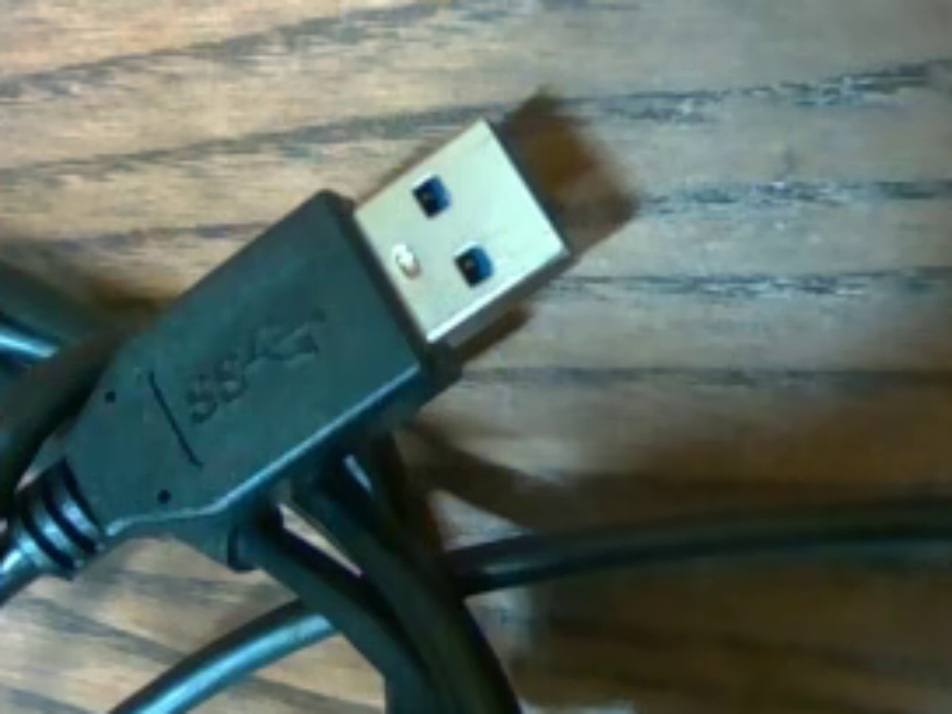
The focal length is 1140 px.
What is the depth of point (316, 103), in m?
0.096
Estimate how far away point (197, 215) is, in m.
0.104
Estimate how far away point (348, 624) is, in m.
0.089
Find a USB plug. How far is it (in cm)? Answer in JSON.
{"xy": [442, 246], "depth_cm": 8.3}
